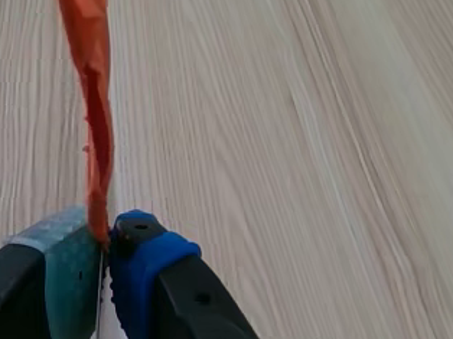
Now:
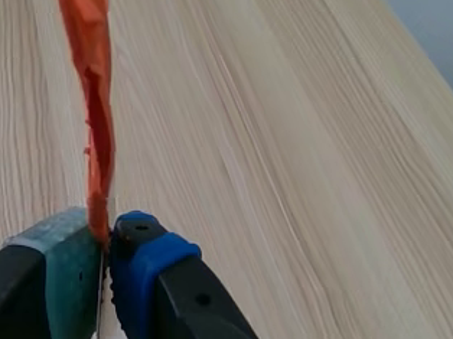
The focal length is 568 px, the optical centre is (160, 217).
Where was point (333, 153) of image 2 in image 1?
[429, 100]
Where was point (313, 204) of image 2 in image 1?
[401, 154]
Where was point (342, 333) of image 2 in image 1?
[430, 317]
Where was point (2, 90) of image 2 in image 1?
out of view
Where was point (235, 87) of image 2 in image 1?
[312, 12]
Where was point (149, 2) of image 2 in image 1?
out of view
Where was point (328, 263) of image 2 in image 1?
[415, 227]
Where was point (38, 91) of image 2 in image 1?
out of view
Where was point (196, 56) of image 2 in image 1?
out of view
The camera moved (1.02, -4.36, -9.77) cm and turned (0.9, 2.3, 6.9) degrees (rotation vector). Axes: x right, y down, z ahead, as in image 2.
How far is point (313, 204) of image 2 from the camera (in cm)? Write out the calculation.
Same point in image 1: (401, 154)
Lens distortion: small
Without the rotation = (401, 154) rotated by (-0.9, -2.3, -6.9) degrees = (366, 137)
Shift in y = 137 - 204 = -67 px
Pixels from centre = 137 - 217 = -80 px
Depth = (focal length * move down - pixels from centre * move ahead) / shift = (568 * (-4.36) - (-80) * (-9.77)) / (-67) = (-2476.48 - 781.6) / (-67) = -3258.08 / (-67) = 48.6 cm
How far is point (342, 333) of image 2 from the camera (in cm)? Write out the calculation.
Same point in image 1: (430, 317)
Lens distortion: small
Without the rotation = (430, 317) rotated by (-0.9, -2.3, -6.9) degrees = (414, 293)
Shift in x = 414 - 342 = 72 px
Pixels from centre = 414 - 160 = 254 px
Depth = (focal length * move right - pixels from centre * move ahead) / shift = (568 * 1.02 - 254 * (-9.77)) / 72 = (579.36 - (-2481.58)) / 72 = 3060.94 / 72 = 42.5 cm
